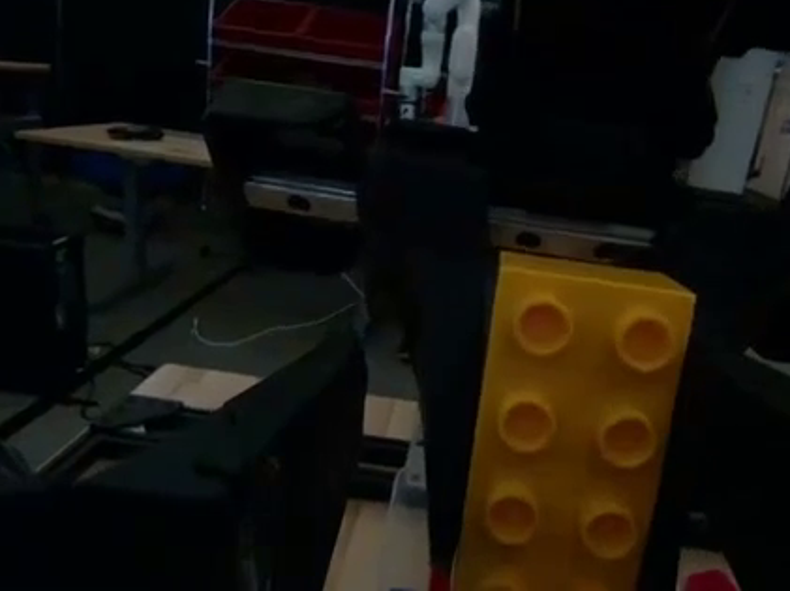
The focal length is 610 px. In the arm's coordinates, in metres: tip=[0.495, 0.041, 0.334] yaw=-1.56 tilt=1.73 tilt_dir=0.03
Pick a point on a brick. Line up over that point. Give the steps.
Brick: at (578, 404)
Where the gripper would land: (525, 364)
Error right in the image: about 0.007 m
Error up in the image: about -0.016 m
Image right, in the arm's axes = (cos(yaw), sin(yaw)) = (cos(-1.56), sin(-1.56)) = (0.011, -1.000)
Image up, in the arm's axes = (-sin(yaw), cos(yaw)) = (1.000, 0.011)
Move = error right * image right + error up * image up = 0.007 * (0.011, -1.000) + (-0.016) * (1.000, 0.011) = (-0.016, -0.007) m
New position = tip + move = (0.495, 0.041) + (-0.016, -0.007) = (0.479, 0.034) m
Length of the move = sqrt((-0.016)^2 + (-0.007)^2) = 0.017 m
Already lined up (within 0.02 m)? 0.017 < 0.02, so yes
